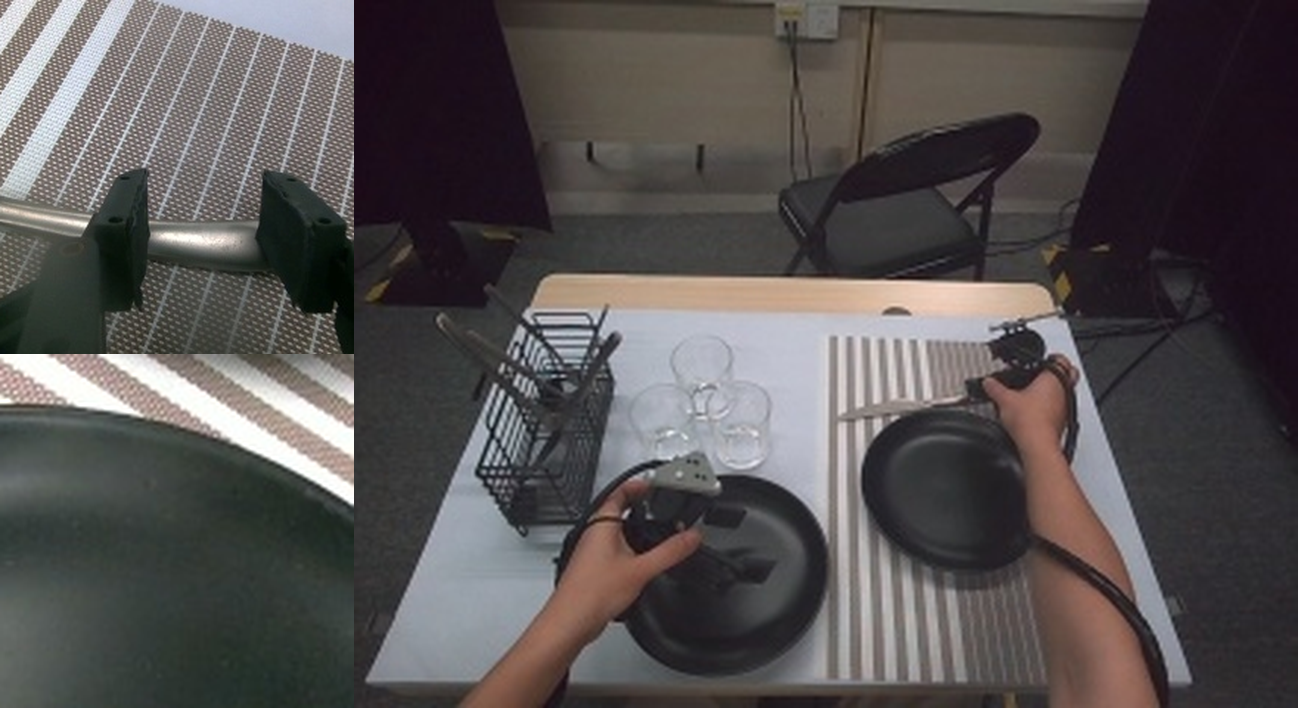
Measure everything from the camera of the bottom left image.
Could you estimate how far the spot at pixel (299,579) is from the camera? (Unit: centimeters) Its depth is about 16.9 cm.
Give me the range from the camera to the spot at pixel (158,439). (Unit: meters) Roughly 0.170 m.
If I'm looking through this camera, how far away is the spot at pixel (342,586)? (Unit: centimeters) About 16.9 cm.
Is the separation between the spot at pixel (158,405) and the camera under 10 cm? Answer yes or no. no
